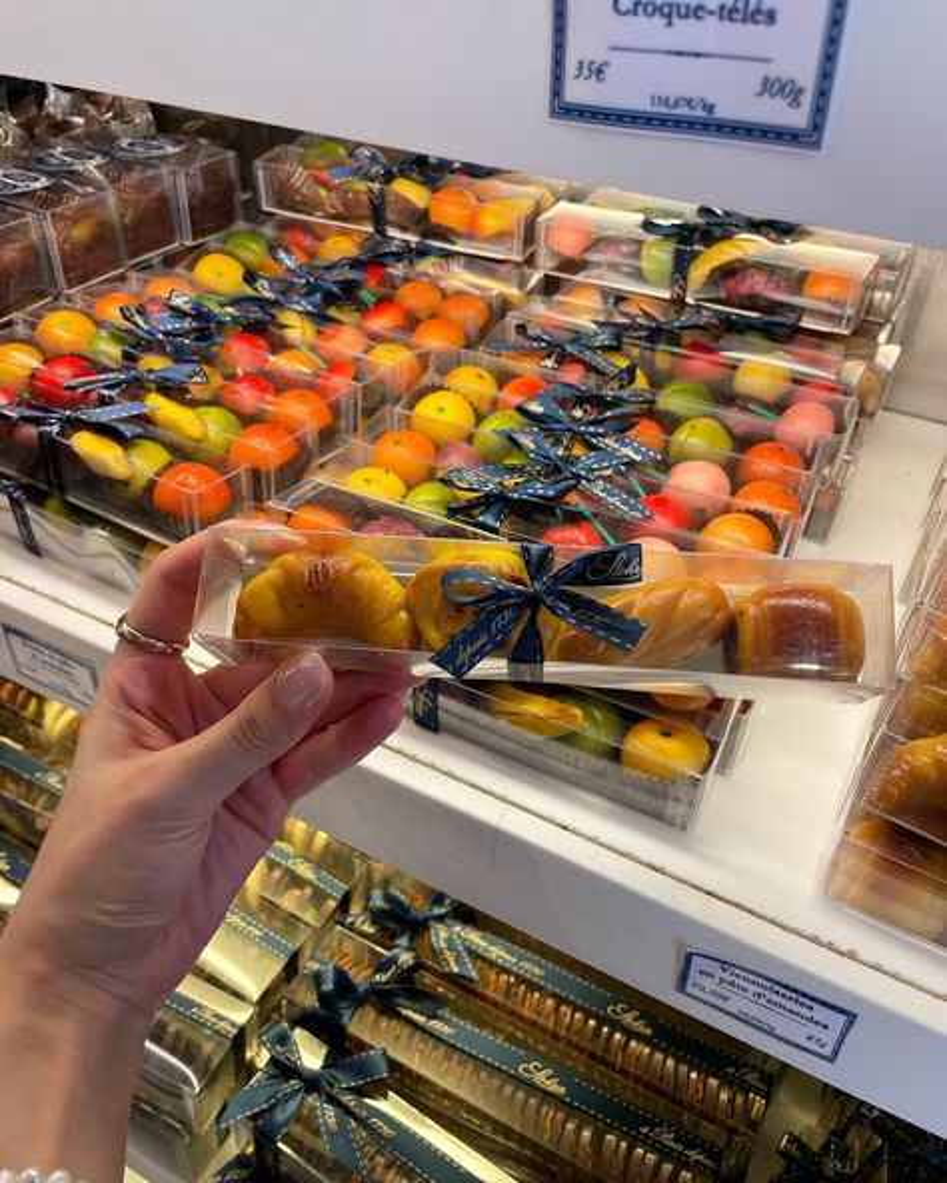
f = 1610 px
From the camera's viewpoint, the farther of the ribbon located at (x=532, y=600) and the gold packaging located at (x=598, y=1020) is the gold packaging.
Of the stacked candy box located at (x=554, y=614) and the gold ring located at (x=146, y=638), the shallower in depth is the stacked candy box.
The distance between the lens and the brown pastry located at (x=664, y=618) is 408 millimetres.
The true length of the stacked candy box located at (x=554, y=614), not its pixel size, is 177 millimetres.
